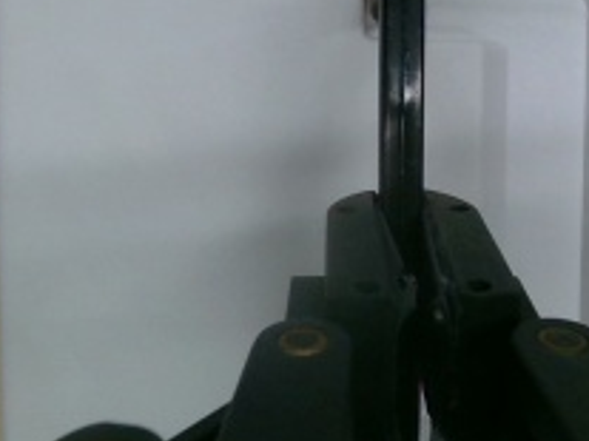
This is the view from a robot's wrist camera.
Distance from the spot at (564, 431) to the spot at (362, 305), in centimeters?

2.9

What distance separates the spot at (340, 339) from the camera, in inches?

2.9

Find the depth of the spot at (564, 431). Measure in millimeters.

59

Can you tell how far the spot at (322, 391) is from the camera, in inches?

2.6

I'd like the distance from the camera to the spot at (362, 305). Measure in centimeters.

7.9

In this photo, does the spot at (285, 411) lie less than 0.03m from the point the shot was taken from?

no

